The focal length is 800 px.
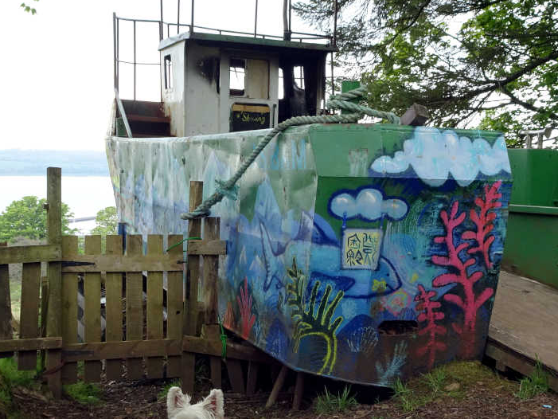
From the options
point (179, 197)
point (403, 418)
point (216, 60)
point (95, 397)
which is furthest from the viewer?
point (216, 60)

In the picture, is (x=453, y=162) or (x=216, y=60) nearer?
(x=453, y=162)

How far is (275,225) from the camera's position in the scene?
631 centimetres

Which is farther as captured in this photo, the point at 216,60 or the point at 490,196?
the point at 216,60

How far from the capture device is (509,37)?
43.0ft

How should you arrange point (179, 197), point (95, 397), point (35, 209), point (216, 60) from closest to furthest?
point (95, 397)
point (179, 197)
point (216, 60)
point (35, 209)

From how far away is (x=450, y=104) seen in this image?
1339 centimetres

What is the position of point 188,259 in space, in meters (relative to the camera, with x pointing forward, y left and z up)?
(7.04, 0.79, -0.44)

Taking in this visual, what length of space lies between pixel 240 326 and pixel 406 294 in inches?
70.1

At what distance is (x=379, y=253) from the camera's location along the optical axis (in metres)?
5.80

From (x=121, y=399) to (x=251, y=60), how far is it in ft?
18.0

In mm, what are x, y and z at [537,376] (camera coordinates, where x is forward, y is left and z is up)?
(5752, -1879, -1211)

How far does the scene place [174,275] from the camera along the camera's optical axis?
23.0ft

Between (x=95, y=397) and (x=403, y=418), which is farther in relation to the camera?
(x=95, y=397)

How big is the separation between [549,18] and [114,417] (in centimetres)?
1060

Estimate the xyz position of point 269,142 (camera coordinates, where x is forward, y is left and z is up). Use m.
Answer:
(6.44, 0.07, 0.54)

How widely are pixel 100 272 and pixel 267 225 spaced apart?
149cm

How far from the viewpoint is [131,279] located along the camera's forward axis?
6.85 m

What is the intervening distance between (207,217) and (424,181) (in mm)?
2201

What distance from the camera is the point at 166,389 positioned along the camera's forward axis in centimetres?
747

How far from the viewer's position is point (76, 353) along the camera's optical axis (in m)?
6.72

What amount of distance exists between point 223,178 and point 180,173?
1514 mm

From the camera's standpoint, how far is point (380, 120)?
250 inches
